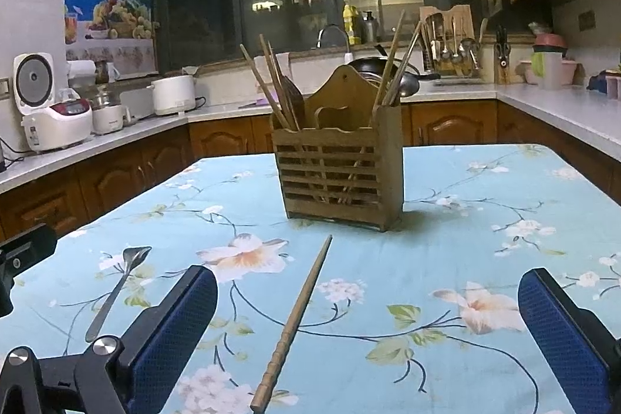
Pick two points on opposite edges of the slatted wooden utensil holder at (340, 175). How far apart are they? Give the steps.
Real size ≈ 19.0 cm
Opposite edges: (336, 71), (339, 221)
Size in the image = √((339 - 336)² + (221 - 71)²) = 150 px
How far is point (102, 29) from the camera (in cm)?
166.5
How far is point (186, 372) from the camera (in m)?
0.197
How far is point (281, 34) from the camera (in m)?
2.147
